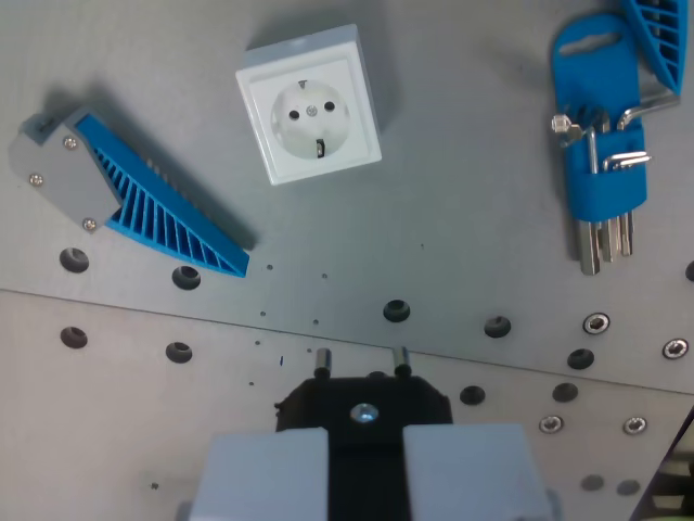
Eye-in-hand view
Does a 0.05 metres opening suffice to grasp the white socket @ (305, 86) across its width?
No

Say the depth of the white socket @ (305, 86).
Approx. 0.323 metres

